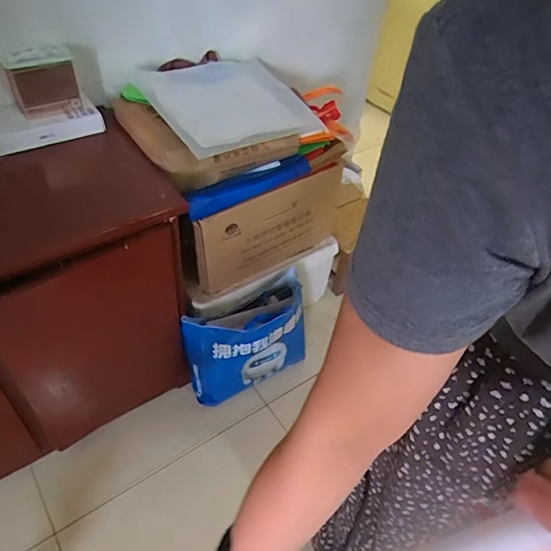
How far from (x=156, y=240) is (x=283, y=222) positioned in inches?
17.33

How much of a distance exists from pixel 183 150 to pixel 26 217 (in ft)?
1.492

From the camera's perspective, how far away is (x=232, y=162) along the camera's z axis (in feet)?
3.580

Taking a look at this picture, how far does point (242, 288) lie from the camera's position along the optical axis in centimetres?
133.2

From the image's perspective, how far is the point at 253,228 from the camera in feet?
4.052

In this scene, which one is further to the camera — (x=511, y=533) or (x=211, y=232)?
(x=211, y=232)

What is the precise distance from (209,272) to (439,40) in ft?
3.580

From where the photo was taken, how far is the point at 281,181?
1.200 m

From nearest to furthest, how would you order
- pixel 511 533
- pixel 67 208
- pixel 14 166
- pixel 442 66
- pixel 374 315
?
pixel 442 66, pixel 374 315, pixel 511 533, pixel 14 166, pixel 67 208

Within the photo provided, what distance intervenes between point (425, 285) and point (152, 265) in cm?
88.4

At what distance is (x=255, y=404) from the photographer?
1.375m

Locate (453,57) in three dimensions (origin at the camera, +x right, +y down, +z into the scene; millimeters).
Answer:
(61, -75, 162)

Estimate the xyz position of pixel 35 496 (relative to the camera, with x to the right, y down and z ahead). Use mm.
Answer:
(-584, 538, 1139)

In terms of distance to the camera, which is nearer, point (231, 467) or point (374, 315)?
point (374, 315)

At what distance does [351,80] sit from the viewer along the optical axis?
1.805 meters

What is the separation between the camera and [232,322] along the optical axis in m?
1.205

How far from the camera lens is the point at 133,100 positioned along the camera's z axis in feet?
3.783

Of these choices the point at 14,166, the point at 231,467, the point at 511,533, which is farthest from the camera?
the point at 231,467

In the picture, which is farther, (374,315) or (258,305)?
(258,305)

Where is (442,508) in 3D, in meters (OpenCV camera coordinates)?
(0.222, 0.311, 0.624)

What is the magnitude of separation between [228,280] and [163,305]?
0.207 metres

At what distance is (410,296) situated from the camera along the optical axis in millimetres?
224

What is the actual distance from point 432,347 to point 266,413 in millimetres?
1212
